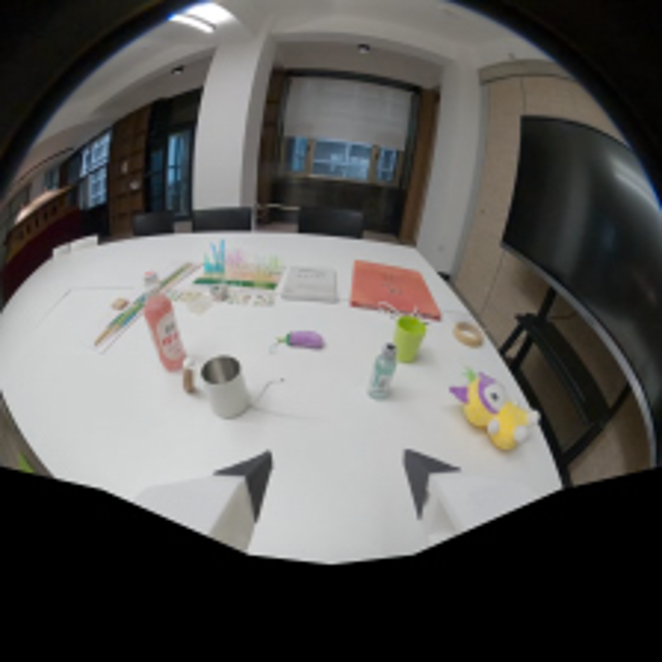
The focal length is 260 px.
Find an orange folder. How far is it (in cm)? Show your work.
Pixel: (394, 288)
Edge pixels: (353, 282), (432, 296)
Apparent size = √((432 − 353)² + (296 − 282)²) = 80 px
Real size ≈ 29.2 cm
Depth = focal length × real size ÷ apparent size = 260 × 29.2 ÷ 80 = 94.9 cm
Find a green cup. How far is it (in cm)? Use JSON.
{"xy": [409, 338], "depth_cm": 54.8}
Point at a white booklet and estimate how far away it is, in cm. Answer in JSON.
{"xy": [311, 282], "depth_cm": 85.9}
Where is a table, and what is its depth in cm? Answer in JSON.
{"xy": [341, 430], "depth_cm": 43.3}
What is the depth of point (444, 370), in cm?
58.7
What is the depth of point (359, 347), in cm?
62.9
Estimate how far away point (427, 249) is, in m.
3.116
